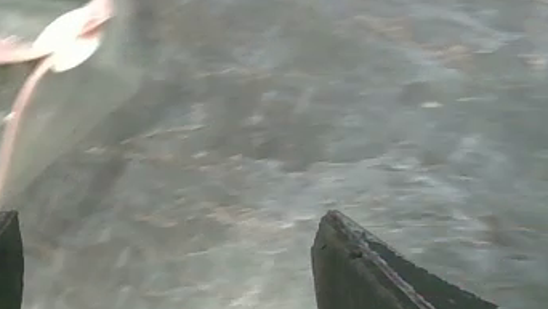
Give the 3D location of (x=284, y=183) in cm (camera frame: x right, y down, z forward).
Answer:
(0.3, 1.1, 26.7)

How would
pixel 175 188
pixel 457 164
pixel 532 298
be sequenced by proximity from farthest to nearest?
pixel 175 188
pixel 457 164
pixel 532 298

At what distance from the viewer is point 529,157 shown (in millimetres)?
247

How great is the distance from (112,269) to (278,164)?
0.258ft

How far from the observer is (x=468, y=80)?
26.2 centimetres

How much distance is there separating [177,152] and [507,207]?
0.12 meters

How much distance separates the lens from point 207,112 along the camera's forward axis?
0.29 metres

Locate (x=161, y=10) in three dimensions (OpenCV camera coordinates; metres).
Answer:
(-0.052, -0.066, 0.314)

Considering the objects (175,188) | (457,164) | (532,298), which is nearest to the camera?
(532,298)

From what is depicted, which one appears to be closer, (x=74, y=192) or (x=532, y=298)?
(x=532, y=298)

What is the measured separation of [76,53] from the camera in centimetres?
19.1

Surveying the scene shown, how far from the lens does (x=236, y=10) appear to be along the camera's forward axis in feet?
0.99

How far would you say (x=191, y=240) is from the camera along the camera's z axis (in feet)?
0.88

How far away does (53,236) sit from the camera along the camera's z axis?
28.7 centimetres

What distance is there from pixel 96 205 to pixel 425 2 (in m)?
0.15

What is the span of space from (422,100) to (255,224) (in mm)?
77

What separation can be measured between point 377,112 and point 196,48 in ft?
0.28

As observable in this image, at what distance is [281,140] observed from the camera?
0.899 ft

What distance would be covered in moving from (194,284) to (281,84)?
0.09 m

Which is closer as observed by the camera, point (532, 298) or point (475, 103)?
point (532, 298)

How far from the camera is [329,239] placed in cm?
13.6

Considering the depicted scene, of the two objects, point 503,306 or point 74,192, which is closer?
point 503,306

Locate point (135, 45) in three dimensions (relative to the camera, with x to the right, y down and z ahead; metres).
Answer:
(-0.064, -0.050, 0.311)
